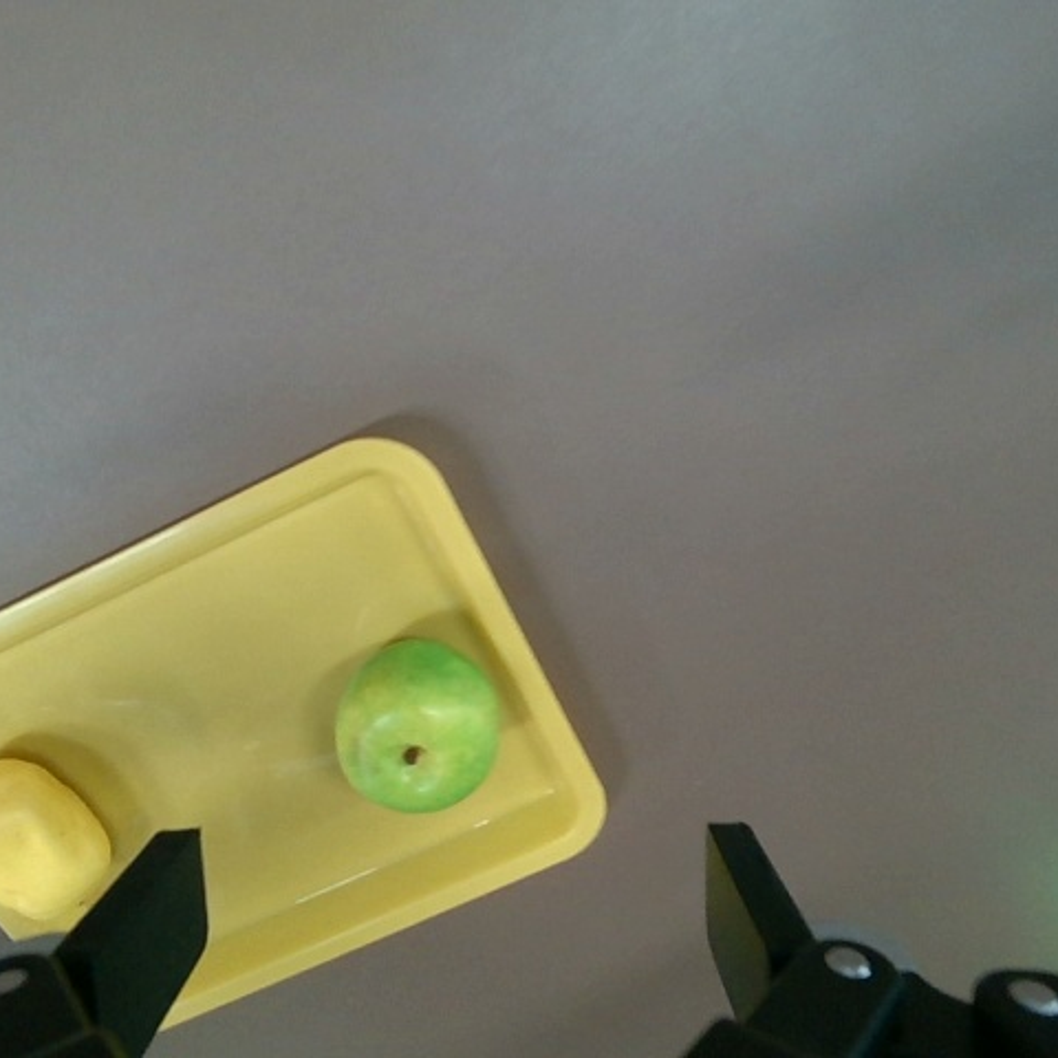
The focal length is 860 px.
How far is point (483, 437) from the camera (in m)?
0.421
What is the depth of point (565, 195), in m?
0.386
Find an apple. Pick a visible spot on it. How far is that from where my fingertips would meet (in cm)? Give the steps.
Where the fingertips would meet: at (456, 843), depth ≈ 16.4 cm
Apple: at (422, 724), depth ≈ 39.4 cm
Ahead = object depth − fingertip depth = 39.4 − 16.4 = 23.0 cm
Right of the fingertips ≈ -3.1 cm
Down from the fingertips ≈ 2.9 cm
Total distance = √(ahead² + right² + down²) = √(23.0² + (-3.1)² + 2.9²) = 23.4 cm
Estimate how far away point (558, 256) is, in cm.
39.5
